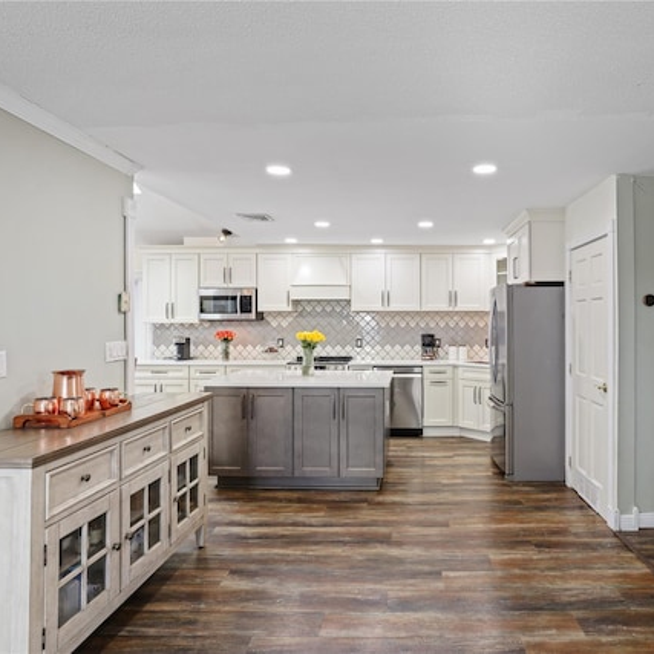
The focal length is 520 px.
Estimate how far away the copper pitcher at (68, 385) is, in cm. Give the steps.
Edge pixels: (52, 383), (84, 383)
True size ≈ 15.1 cm
Size in pixels = 84 − 52 = 32 px
Distance from the camera = focal length × true size ÷ size in pixels = 520 × 15.1 ÷ 32 = 245.4 cm
